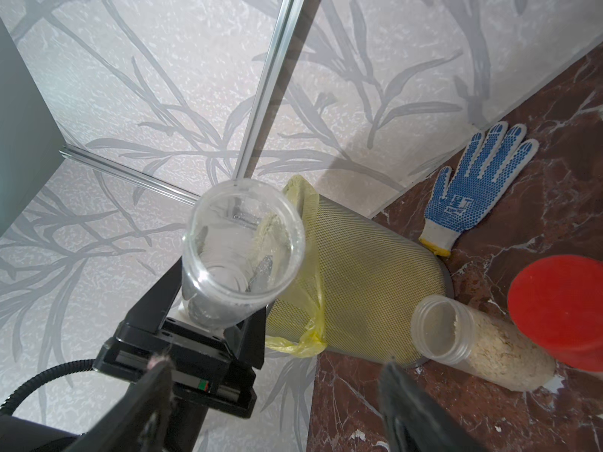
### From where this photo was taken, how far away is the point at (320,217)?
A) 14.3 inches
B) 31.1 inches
A

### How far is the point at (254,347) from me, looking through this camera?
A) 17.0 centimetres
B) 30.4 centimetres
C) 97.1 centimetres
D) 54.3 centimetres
A

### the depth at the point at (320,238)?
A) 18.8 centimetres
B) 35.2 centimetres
B

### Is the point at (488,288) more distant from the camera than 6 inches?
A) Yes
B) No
A

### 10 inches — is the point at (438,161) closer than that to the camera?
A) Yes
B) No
B

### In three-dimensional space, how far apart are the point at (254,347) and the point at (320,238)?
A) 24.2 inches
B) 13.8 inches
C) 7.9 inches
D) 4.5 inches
C

